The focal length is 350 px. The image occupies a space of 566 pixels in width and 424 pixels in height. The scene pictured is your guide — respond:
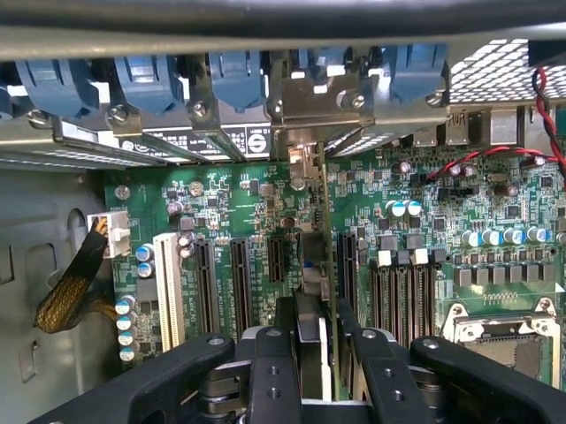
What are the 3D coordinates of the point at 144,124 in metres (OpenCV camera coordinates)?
(-0.036, -0.024, 0.090)

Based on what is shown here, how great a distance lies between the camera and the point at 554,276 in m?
0.207

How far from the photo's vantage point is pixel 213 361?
96 mm

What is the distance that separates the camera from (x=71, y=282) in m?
0.135

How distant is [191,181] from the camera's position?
199mm

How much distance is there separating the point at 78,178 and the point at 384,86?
16.6 cm

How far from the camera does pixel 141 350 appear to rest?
0.662ft

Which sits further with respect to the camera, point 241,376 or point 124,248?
point 124,248

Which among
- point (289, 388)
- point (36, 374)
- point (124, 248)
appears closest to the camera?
point (289, 388)

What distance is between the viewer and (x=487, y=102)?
0.165m

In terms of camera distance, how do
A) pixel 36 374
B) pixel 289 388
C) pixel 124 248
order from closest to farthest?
pixel 289 388 → pixel 36 374 → pixel 124 248

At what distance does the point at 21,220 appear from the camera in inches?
5.57

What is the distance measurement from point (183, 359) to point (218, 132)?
0.063 meters

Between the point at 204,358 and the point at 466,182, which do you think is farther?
the point at 466,182

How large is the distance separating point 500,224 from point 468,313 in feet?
0.187

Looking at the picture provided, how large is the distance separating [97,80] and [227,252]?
0.432 feet

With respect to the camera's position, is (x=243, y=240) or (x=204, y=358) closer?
(x=204, y=358)

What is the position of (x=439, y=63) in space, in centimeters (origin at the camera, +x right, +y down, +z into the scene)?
(3.5, -3.4, 7.7)

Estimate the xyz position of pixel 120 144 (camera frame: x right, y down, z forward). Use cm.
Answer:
(-5.5, -2.4, 11.8)

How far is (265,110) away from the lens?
0.091 metres

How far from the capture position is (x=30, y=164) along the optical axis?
0.130 meters

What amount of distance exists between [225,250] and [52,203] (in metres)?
0.089

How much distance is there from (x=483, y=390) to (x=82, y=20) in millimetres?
109
